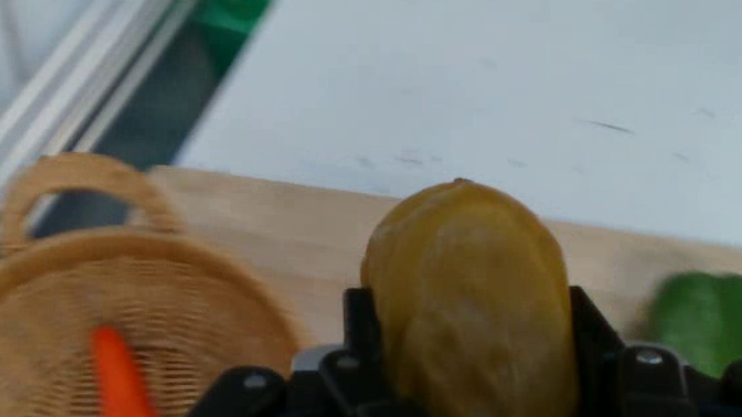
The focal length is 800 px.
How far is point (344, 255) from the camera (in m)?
0.509
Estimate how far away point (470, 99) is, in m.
0.603
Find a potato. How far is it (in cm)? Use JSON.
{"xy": [469, 313], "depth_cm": 15.4}
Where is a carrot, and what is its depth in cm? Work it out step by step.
Pixel: (123, 401)
Opposite edges: (100, 407), (149, 399)
Apparent size = sqrt((149 - 100)^2 + (407 - 399)^2) = 50 px
Actual size ≈ 2.8 cm
Distance from the camera = focal length * actual size / apparent size = 800 * 2.8 / 50 = 44.8 cm
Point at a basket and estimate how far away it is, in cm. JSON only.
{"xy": [36, 340], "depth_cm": 49.9}
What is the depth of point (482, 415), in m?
0.149
